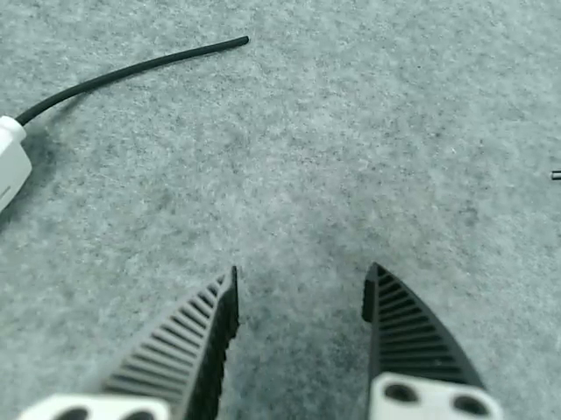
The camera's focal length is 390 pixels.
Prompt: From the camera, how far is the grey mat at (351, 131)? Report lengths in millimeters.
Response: 221

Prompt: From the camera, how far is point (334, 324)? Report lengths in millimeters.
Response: 176

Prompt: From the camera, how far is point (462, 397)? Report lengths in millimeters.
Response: 74

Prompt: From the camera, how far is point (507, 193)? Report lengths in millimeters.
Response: 229

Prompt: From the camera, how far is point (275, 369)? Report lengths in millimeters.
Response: 162

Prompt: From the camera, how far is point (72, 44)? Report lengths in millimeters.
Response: 201

